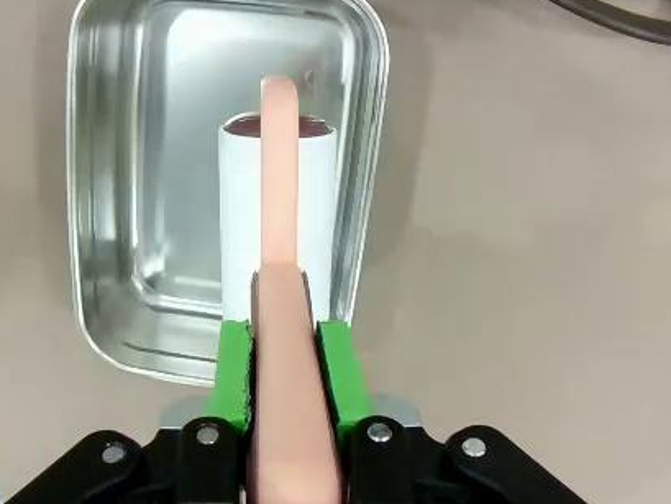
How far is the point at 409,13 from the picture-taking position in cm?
26.1

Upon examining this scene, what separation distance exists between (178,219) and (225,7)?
11.1 cm

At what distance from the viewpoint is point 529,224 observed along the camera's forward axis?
0.300 meters

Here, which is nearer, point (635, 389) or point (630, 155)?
point (630, 155)

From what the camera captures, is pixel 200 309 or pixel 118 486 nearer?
pixel 118 486

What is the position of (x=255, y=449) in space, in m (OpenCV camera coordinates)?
(-0.015, 0.038, 0.110)

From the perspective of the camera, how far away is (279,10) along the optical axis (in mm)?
258

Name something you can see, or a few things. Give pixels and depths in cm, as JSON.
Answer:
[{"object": "small steel pan", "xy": [127, 138], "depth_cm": 27.7}]

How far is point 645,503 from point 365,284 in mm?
290

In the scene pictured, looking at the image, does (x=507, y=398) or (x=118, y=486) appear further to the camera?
(x=507, y=398)

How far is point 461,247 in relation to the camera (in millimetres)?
305

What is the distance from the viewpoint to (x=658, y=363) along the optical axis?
334 millimetres

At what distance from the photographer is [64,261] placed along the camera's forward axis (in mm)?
313

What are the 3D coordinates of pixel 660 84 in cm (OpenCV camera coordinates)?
(17.0, -8.4, 27.0)

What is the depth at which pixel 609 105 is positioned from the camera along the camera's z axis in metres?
0.275

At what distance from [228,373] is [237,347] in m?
0.011

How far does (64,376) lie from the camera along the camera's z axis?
343 millimetres

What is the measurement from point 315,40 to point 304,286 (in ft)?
0.481
